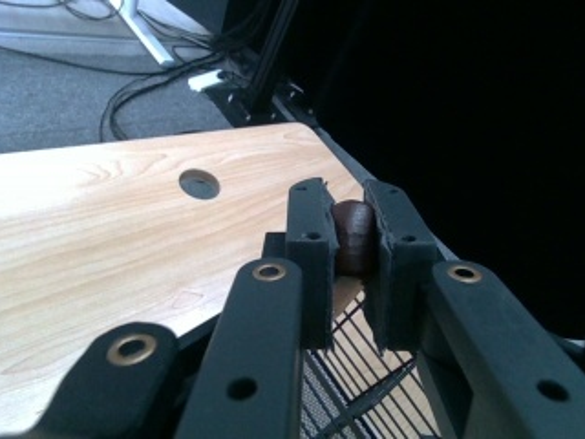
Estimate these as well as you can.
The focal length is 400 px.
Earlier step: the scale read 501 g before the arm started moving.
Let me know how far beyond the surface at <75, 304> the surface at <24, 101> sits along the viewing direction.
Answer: Depth difference is 972 mm.
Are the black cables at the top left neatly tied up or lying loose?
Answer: The black cables are lying loose on the floor.
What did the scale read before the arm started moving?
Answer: The scale read 501 g.
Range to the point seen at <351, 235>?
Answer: It's about 98 mm away.
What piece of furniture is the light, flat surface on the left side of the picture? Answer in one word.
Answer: Table
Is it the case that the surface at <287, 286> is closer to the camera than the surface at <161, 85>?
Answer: yes
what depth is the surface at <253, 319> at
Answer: Roughly 63 mm from the viewpoint.
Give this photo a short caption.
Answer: Robot gripper pinching a brown object
